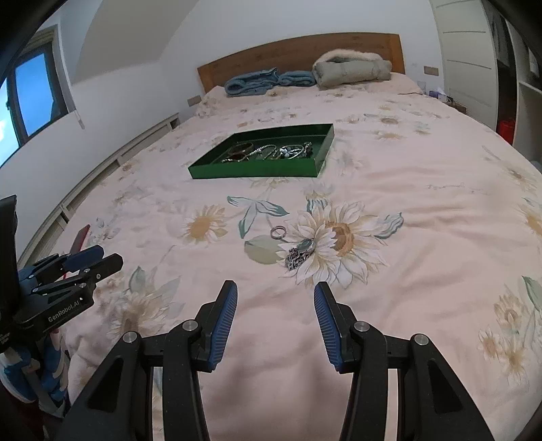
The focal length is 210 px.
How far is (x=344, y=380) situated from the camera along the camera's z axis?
130 millimetres

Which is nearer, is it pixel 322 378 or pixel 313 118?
pixel 322 378

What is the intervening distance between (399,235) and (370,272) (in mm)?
62

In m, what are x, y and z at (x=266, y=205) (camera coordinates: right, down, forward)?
(-0.014, -0.039, 0.310)

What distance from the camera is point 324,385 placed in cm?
13.0

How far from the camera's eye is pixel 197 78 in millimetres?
1572

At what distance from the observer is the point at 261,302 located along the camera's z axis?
7.81 inches

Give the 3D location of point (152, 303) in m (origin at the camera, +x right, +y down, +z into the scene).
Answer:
(-0.158, 0.092, 0.223)

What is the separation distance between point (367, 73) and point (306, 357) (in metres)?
1.481

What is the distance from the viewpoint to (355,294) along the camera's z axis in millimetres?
179

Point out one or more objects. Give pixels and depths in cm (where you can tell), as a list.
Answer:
- wristwatch (300, 253): 23.2 cm
- small ring (278, 231)
- green tray (257, 170): 37.8 cm
- bed (440, 210): 21.3 cm

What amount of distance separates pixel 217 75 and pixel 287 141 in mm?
1684

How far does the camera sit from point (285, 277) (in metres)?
0.213

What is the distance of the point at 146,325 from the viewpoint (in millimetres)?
197

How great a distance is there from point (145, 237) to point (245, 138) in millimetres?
402

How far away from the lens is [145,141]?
153.1cm

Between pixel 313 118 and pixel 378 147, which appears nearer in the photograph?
pixel 378 147

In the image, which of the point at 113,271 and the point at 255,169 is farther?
the point at 255,169
